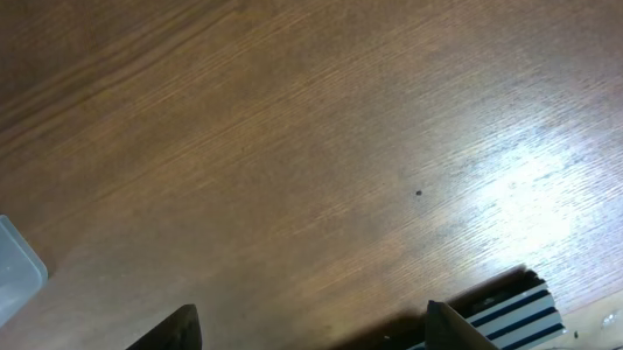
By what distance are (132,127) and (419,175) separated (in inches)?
9.69

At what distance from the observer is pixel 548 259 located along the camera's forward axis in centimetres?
34.9

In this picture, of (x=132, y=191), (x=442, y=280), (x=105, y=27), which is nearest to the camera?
(x=105, y=27)

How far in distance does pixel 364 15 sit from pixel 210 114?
0.15m

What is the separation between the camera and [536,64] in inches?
12.20

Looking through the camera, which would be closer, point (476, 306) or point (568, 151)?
point (568, 151)

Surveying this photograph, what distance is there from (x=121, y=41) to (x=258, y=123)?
12.4 centimetres

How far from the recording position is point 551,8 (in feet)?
0.99

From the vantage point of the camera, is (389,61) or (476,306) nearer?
(389,61)

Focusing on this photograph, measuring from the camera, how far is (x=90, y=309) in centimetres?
35.0

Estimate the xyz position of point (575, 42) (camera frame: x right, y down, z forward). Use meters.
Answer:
(0.211, -0.106, 0.306)

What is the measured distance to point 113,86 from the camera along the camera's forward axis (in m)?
0.31

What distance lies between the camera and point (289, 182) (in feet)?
1.07

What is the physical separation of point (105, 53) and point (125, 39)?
0.02m

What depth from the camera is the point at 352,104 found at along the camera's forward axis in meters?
0.31

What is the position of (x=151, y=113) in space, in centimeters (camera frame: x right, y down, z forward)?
(-13.3, -5.1, 31.1)

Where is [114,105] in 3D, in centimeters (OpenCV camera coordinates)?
(-16.2, -5.7, 30.9)

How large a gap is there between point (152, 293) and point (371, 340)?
21.5cm

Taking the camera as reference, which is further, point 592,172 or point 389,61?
point 592,172

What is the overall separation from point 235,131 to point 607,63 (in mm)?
308

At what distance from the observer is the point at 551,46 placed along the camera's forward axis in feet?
1.01

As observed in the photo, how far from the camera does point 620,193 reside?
1.102 ft

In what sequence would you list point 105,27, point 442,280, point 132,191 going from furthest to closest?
point 442,280 > point 132,191 > point 105,27
